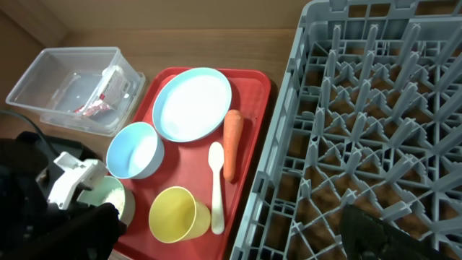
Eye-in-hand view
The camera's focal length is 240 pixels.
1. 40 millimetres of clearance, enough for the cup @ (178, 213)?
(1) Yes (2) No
2
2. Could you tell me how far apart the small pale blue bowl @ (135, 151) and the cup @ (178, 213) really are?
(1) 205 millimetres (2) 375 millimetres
1
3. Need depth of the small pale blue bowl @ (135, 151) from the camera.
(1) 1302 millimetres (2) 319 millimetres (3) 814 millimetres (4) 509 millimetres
4
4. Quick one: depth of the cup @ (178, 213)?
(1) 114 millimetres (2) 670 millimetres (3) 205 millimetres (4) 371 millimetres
4
